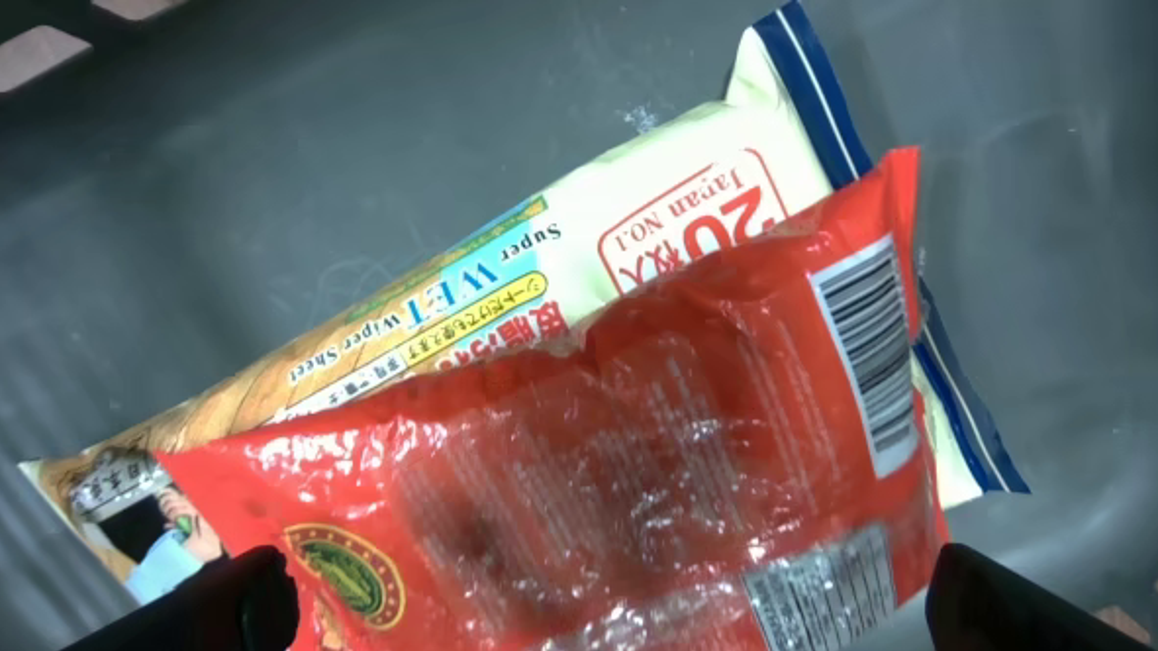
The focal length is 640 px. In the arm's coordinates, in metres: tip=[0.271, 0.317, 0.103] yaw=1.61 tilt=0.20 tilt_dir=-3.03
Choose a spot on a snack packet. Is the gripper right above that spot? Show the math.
Snack packet: pixel (618, 510)
Where the gripper would land: (609, 488)
Offset right in the picture ≈ 0.002 m
Offset up in the picture ≈ -0.005 m
Picture right, in the arm's axes = (cos(yaw), sin(yaw)) = (cos(1.61), sin(1.61)) = (-0.039, 0.999)
Picture up, in the arm's axes = (-sin(yaw), cos(yaw)) = (-0.999, -0.039)
Move = offset right × picture right + offset up × picture up = 0.002 × (-0.039, 0.999) + (-0.005) × (-0.999, -0.039) = (0.005, 0.002) m
Target = tip + move = (0.271, 0.317) + (0.005, 0.002) = (0.276, 0.319) m
Length of the move = √(0.005² + 0.002²) = 0.005 m
Lined up (within 0.02 m)? 0.005 < 0.02, so yes
